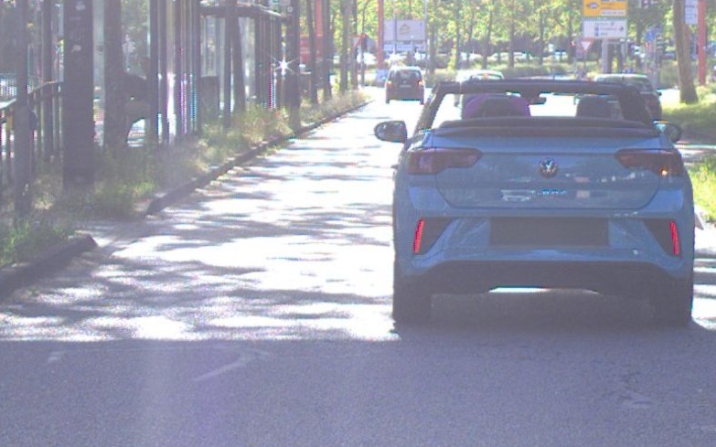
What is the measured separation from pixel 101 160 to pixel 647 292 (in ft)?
53.8

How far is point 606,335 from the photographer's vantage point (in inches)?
695

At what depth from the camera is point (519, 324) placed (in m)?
18.3

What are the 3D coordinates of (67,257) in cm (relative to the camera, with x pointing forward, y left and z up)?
(2239, 207, -24)

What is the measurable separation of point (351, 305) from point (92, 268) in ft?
13.0

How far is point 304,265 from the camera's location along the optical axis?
78.1ft

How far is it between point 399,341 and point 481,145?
1.17 meters

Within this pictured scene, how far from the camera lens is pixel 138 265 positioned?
23.6 meters

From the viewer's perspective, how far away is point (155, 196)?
31.0 meters

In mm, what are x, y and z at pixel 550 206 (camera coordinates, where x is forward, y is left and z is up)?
(17378, -1067, 93)

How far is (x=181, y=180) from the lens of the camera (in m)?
34.6

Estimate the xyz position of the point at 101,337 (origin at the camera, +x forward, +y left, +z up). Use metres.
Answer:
(17.37, 1.42, -0.63)

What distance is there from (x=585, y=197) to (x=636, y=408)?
12.1 ft

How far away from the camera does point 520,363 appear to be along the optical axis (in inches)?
628

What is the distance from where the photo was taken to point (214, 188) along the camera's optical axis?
36131mm

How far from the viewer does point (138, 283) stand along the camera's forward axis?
2142 cm

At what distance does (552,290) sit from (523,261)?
0.46 m
